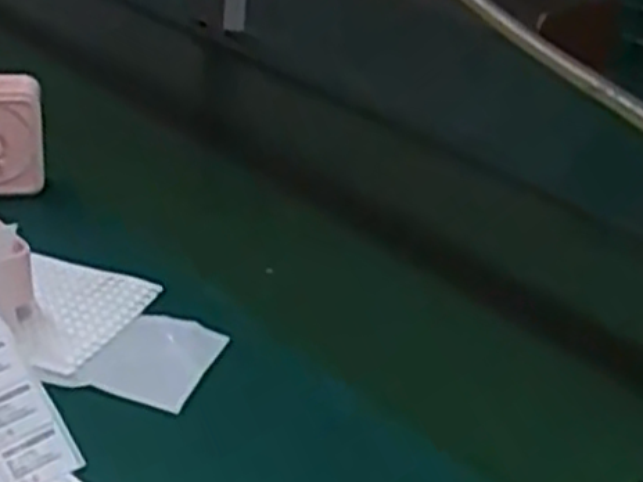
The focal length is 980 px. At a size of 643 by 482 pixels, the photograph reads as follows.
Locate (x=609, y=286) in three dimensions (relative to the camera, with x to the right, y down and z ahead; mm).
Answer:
(262, 41, 896)

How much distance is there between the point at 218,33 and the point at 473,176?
560 mm

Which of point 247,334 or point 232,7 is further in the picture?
point 232,7

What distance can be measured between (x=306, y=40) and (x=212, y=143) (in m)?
0.191

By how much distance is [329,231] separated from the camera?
32.35 inches

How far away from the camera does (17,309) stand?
0.653 m

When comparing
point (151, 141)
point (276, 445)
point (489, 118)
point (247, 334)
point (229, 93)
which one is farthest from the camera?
point (229, 93)

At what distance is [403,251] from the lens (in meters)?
0.832

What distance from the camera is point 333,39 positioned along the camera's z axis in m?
1.248

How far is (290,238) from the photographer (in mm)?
810

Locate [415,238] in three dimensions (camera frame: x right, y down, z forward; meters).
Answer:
(0.080, -0.002, 0.836)

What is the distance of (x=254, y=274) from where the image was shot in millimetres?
787

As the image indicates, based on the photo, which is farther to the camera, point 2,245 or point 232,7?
point 232,7

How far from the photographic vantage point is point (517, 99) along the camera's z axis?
35.44 inches

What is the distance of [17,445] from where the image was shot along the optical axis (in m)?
0.538

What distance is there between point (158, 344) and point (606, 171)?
0.452 m

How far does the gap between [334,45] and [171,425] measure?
755 mm

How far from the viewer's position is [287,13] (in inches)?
49.34

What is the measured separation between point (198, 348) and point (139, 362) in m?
0.040

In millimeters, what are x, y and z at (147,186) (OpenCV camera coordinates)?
(-192, -60, 1075)

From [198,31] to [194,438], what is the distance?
802mm

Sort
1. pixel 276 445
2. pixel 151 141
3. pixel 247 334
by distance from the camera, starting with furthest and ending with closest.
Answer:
1. pixel 151 141
2. pixel 247 334
3. pixel 276 445

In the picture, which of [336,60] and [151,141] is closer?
[151,141]
